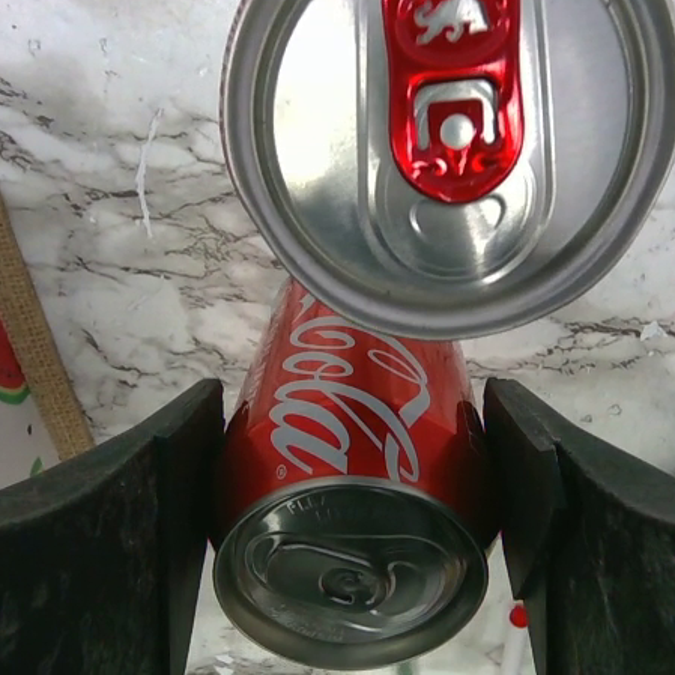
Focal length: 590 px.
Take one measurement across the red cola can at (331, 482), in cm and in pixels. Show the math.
Real size: about 5.8 cm
Endpoints: (224, 443), (493, 542)
Size in the image = sqrt((493 - 224)^2 + (542 - 443)^2) = 287 px
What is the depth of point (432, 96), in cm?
6.4
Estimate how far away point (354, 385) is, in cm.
11.8
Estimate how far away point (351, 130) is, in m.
0.066
